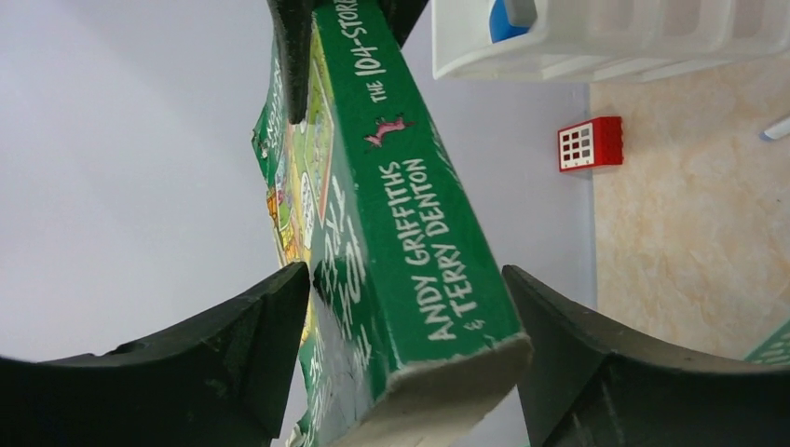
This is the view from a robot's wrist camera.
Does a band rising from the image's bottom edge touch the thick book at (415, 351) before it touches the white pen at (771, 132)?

yes

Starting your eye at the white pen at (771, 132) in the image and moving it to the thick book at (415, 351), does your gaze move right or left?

left

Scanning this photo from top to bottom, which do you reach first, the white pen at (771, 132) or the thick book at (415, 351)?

the white pen

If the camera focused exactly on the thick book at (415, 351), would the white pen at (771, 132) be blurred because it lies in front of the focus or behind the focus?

behind the focus

